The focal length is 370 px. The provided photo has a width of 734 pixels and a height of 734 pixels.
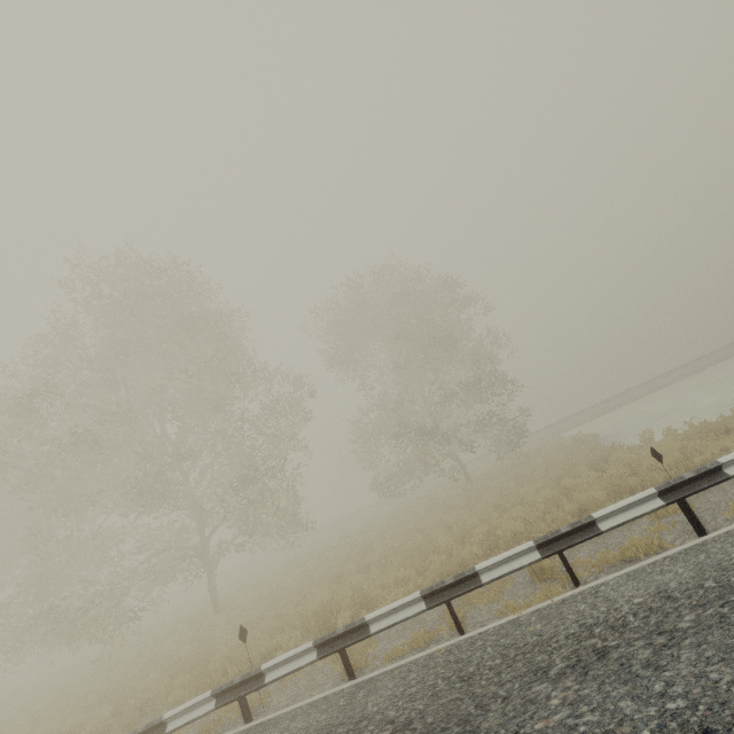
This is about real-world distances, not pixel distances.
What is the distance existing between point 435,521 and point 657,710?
1290 centimetres

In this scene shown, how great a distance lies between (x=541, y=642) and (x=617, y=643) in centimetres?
93

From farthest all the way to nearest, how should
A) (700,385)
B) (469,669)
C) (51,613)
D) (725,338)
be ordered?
(725,338) → (700,385) → (51,613) → (469,669)

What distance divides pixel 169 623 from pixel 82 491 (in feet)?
38.6

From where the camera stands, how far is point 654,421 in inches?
751

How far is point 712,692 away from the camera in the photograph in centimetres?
288

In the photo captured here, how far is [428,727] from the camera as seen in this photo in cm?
393

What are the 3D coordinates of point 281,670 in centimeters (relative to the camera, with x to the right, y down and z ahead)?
(-144, 511, 618)

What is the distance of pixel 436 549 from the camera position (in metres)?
11.4

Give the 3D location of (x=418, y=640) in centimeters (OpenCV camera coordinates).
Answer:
(86, 462, 620)

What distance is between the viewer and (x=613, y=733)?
292cm

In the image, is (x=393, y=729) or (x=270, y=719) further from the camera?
(x=270, y=719)

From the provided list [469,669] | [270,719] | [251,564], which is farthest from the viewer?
[251,564]

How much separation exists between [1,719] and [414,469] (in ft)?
75.7

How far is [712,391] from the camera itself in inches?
823

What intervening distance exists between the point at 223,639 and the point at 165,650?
401cm

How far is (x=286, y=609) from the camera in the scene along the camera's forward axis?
12023mm

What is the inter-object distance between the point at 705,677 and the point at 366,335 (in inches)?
904

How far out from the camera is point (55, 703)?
13219 millimetres

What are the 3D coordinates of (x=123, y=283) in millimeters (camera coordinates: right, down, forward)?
(-12161, -4149, 18312)

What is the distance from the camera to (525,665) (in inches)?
166

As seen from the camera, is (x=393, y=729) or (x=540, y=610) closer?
(x=393, y=729)
